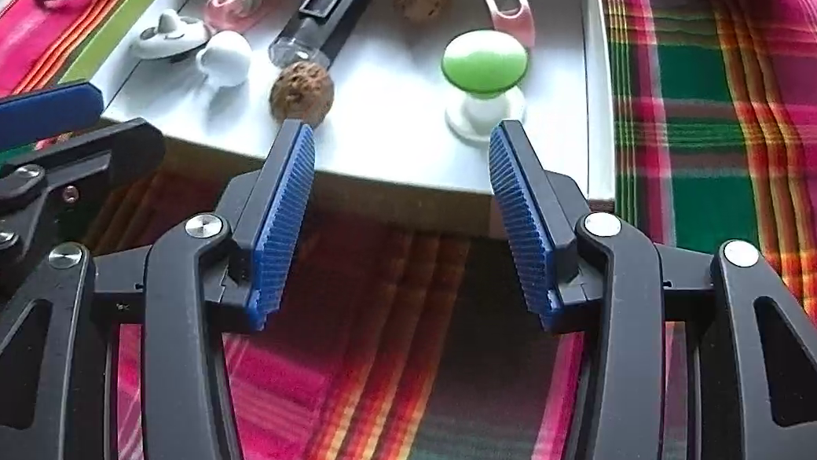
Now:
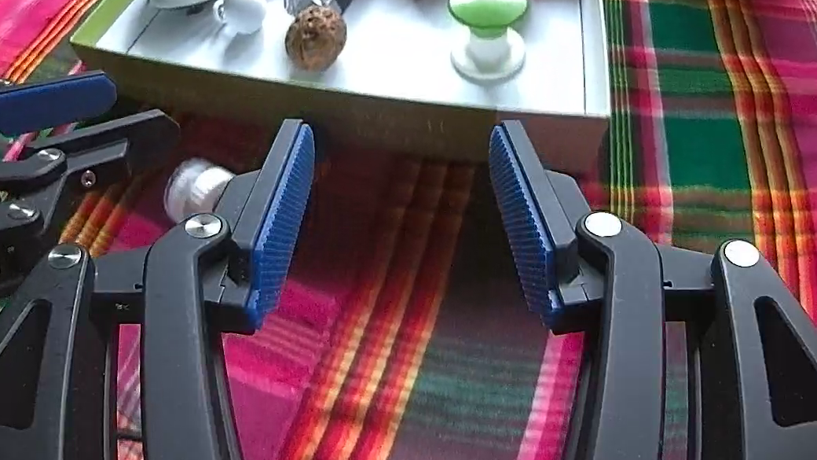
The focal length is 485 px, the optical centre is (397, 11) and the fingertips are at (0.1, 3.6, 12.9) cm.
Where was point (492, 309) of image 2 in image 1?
[485, 389]
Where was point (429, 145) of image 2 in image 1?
[420, 216]
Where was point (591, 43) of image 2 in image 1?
[596, 93]
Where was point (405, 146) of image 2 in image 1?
[395, 217]
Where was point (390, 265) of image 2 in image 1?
[380, 343]
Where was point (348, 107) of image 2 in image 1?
[333, 185]
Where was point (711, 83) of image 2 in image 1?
[722, 136]
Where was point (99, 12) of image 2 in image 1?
[83, 58]
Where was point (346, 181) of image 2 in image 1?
[334, 256]
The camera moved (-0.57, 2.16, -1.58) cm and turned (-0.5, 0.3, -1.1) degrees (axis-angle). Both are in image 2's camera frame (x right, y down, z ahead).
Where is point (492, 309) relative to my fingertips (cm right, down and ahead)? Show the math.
Same point in image 1: (485, 389)
Lens distortion: too large to triangulate
Depth by eye: about 13.0 cm
Right of the camera: about 3.0 cm
Down from the camera: about 9.4 cm
Offset = (right, down, depth) - fingertips = (3.0, 9.4, 13.0) - (0.1, 3.6, 12.9) = (2.9, 5.8, 0.1) cm
Is that point where the fingertips would close? no
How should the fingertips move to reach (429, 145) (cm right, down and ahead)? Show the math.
Same point in image 1: (420, 216)
Lens distortion: too large to triangulate
Depth by eye: about 17.0 cm
Right of the camera = (x - centre x) * depth / focal length = (429 - 397) * 17.0 / 485 = 1.1 cm
Down from the camera = (y - centre y) * depth / focal length = (145 - 11) * 17.0 / 485 = 4.7 cm
Offset = (right, down, depth) - fingertips = (1.1, 4.7, 17.0) - (0.1, 3.6, 12.9) = (1.0, 1.1, 4.1) cm
Is that point where the fingertips would close? no
